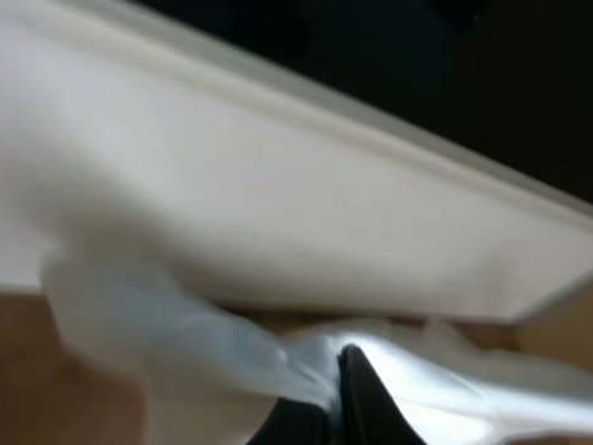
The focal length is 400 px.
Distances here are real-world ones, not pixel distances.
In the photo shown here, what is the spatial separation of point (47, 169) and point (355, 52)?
0.32 m

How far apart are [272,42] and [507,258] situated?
1.899 ft

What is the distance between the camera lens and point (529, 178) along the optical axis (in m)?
0.62

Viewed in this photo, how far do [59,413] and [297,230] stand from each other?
33.5cm

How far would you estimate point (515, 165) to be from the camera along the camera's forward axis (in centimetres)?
59.3

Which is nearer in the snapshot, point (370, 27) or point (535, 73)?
point (370, 27)

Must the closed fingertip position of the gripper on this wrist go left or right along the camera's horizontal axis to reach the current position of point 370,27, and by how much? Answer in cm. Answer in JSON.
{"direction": "right", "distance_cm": 6.7}

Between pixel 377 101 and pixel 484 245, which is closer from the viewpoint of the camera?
pixel 377 101

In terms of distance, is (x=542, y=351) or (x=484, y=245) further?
(x=542, y=351)

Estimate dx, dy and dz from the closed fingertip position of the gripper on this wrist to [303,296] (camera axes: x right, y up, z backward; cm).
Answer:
(0.4, -8.7, -57.1)

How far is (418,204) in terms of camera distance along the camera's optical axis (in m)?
0.54

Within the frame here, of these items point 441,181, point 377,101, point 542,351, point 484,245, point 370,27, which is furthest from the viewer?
point 542,351

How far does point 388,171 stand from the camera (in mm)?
479

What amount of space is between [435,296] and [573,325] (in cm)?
41.2

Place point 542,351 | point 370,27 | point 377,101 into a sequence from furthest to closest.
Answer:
point 542,351
point 377,101
point 370,27

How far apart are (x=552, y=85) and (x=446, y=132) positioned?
5.91 inches

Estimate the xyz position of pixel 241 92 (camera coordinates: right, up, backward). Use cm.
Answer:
(-4.9, 11.9, -37.2)

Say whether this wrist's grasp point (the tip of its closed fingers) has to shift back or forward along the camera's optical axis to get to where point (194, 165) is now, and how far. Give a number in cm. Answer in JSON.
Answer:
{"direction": "forward", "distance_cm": 32.3}

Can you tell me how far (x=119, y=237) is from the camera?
47.8cm

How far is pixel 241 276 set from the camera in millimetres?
585

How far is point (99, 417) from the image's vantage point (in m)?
0.48

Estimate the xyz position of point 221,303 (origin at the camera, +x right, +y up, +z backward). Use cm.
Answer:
(-11.3, -12.5, -63.2)

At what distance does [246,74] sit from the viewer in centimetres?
37.5

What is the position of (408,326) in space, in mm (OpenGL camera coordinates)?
(237, -221, -829)

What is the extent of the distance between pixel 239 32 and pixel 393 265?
42.3 cm

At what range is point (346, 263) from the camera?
2.024 feet

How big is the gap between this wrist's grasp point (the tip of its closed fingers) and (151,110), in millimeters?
329
